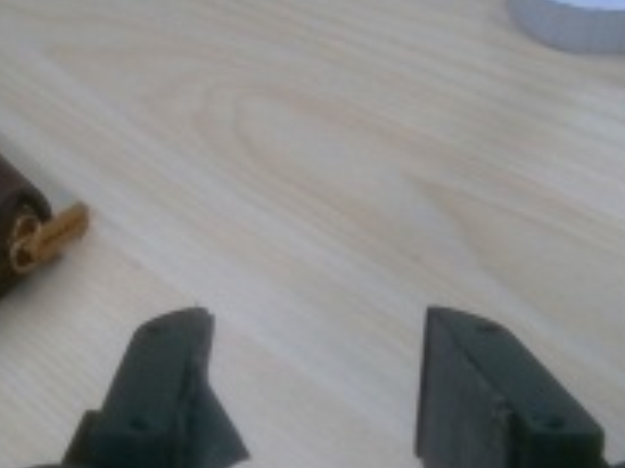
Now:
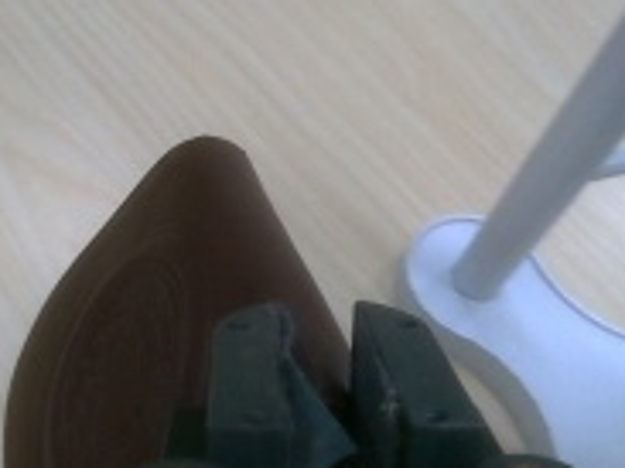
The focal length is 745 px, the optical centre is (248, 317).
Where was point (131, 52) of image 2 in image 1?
out of view
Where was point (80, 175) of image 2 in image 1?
[134, 43]
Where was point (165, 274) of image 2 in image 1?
moved
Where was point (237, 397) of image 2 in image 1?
on the gripper
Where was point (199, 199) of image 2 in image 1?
moved
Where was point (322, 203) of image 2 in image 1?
out of view
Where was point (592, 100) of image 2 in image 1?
out of view
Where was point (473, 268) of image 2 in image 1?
out of view
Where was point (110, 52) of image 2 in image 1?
out of view
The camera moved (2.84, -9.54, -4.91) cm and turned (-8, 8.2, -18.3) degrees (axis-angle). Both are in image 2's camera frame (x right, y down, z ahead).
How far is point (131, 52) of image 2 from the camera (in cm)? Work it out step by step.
Same point in image 1: out of view, so can't triangulate
Estimated depth ≈ 33.5 cm
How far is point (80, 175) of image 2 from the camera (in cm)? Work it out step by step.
Same point in image 1: (134, 43)
Lens distortion: small
Corrected for the turn = (134, 43) rotated by (8, -8.2, 18.3) degrees = (131, -132)
Disparity in y = -132 - 175 = -307 px
Pixels from centre = -132 - 317 = -449 px
Depth = (focal length * move down - pixels from centre * move ahead) / disparity = (745 * (-9.54) - (-449) * (-4.91)) / (-307) = (-7107.3 - 2204.59) / (-307) = -9311.89 / (-307) = 30.3 cm
